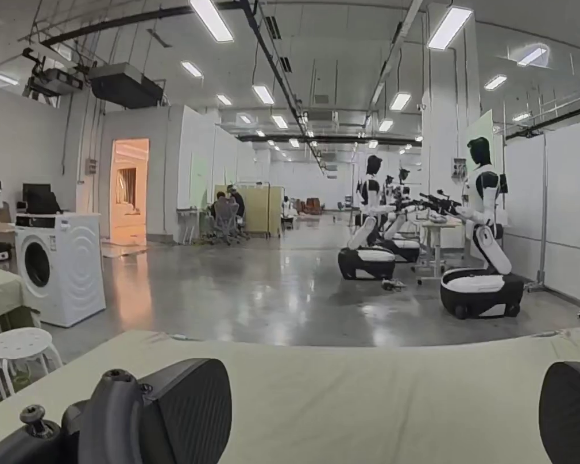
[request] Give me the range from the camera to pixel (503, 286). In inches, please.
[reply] 87.9 in from the camera.
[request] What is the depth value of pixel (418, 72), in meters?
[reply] Pixel (418, 72) sits about 6.617 m away.
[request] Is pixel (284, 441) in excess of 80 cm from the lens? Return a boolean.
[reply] false
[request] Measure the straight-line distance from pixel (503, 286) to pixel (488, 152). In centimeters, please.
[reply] My estimate is 117.3 cm.
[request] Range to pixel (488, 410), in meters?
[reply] Its depth is about 0.599 m.
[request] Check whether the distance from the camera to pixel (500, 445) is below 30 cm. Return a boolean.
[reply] false
